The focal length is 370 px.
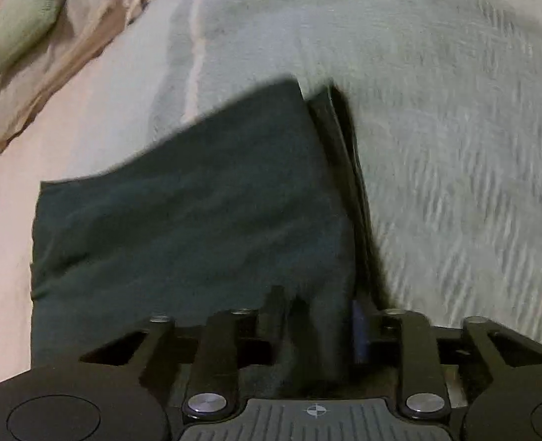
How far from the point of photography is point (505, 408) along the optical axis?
0.048 meters

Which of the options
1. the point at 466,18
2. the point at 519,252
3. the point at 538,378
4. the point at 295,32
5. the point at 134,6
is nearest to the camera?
the point at 538,378

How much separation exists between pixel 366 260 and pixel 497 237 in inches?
2.89

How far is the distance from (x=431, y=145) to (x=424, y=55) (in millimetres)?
89

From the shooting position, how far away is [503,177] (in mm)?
178

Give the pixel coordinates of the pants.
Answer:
(188, 206)

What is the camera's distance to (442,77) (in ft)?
0.752

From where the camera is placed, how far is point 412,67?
0.249m

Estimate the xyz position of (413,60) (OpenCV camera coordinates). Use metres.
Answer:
(0.108, -0.123, 0.251)

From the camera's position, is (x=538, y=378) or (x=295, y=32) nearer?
(x=538, y=378)

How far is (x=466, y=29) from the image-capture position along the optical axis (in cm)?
23.4

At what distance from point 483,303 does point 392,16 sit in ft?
0.848

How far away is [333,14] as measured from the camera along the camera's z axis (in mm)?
332

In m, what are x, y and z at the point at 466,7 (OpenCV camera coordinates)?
(0.162, -0.178, 0.242)

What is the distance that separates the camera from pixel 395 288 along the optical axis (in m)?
0.188

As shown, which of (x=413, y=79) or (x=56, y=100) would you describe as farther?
(x=56, y=100)

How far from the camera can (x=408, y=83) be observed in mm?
244

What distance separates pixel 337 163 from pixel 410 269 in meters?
0.081
